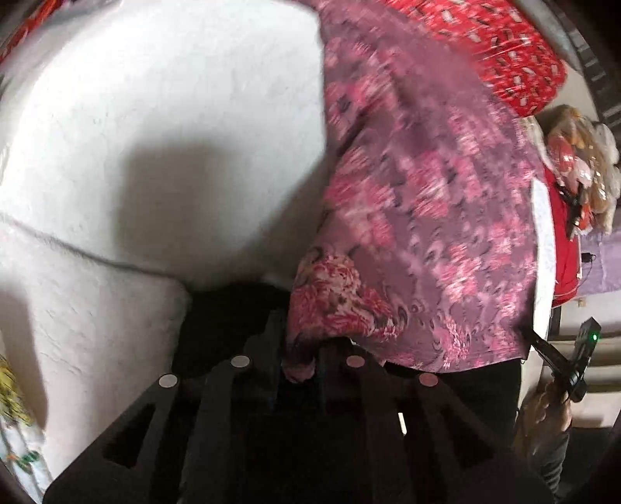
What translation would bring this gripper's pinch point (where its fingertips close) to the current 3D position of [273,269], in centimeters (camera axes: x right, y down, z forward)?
(-2.1, -2.4, 4.5)

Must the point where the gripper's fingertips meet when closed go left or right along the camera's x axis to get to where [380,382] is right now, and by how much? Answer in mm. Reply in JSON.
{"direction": "right", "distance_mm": 24}

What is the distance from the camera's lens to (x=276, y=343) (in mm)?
83

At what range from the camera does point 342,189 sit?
13.3 centimetres

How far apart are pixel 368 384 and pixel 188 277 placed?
0.484ft

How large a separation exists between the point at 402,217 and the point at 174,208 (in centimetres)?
14.6

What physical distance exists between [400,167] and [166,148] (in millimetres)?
153

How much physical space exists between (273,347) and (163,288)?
118mm

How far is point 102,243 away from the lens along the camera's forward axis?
13.3 centimetres

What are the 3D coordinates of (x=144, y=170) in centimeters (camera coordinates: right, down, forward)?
(-10.4, -5.5, 12.6)

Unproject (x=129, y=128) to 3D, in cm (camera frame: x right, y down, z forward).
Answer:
(-12.1, -8.9, 11.7)

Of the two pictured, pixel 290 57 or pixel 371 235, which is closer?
pixel 371 235

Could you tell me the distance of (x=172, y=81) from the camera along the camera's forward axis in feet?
0.42

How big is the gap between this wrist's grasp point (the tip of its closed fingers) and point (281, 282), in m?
0.06

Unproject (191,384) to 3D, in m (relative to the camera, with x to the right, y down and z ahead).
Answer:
(-0.035, 0.042, 0.063)

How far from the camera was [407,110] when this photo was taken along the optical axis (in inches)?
5.44

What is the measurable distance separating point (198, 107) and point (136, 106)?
0.172 feet

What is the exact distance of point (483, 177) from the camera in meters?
0.14

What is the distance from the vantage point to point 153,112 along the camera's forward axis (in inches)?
4.80

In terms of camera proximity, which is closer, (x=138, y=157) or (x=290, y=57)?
(x=138, y=157)

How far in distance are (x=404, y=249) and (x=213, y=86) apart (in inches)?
6.86

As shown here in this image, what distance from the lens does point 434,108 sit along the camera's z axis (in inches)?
5.52

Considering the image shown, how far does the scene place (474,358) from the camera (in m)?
0.15

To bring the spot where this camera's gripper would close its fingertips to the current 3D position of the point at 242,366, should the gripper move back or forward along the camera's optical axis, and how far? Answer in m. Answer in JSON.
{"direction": "back", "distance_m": 0.062}

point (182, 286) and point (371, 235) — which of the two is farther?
point (182, 286)
